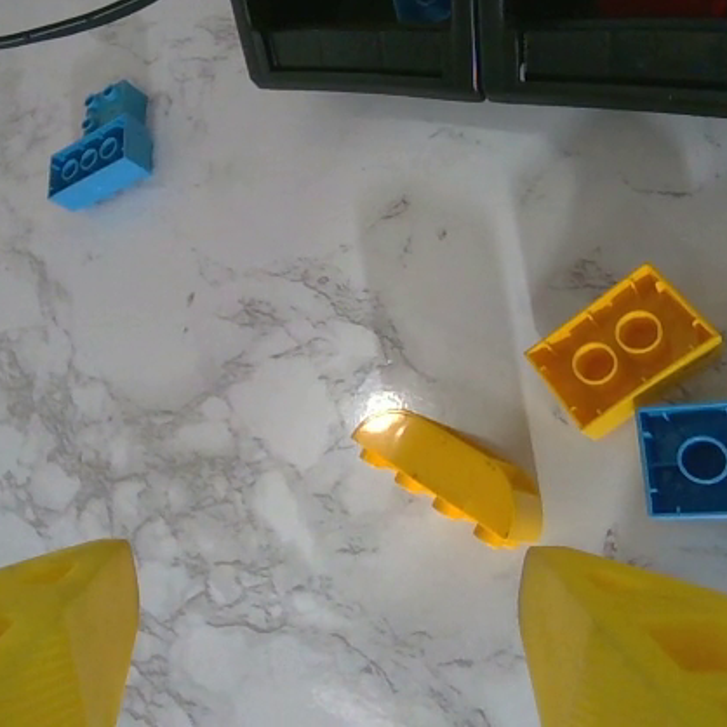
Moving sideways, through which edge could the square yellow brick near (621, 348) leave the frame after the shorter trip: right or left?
right
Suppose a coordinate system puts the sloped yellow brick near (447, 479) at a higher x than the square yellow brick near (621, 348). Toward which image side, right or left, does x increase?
left
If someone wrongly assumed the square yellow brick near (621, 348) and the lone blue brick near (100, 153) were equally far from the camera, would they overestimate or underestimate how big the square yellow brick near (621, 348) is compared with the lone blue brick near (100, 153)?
overestimate
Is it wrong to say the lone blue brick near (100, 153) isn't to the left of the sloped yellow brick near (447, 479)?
yes
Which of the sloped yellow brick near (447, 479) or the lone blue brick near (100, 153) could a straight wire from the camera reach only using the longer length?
the lone blue brick
